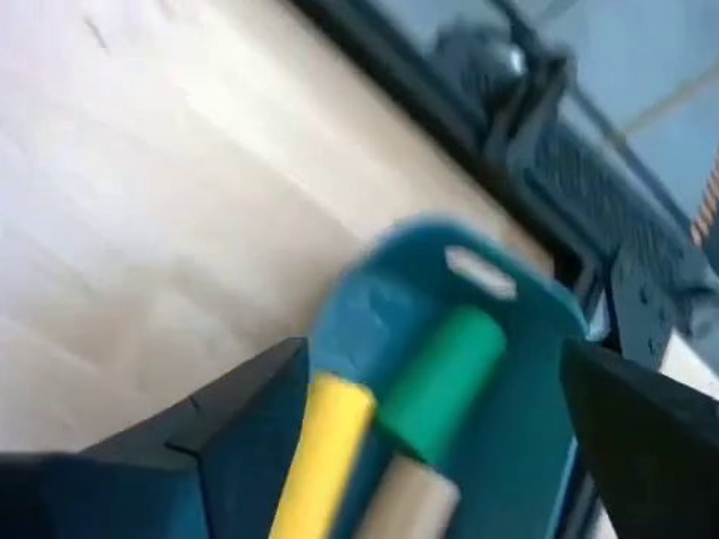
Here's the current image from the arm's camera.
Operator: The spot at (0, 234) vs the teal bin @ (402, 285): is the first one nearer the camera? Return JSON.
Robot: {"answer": true}
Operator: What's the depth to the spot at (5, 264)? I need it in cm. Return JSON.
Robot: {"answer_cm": 15.5}
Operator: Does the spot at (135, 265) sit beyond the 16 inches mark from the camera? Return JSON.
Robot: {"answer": false}
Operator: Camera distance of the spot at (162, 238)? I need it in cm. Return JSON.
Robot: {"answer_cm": 17.5}
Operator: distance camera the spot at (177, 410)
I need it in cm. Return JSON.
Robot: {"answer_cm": 7.2}
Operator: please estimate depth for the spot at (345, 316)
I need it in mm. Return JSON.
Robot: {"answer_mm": 200}
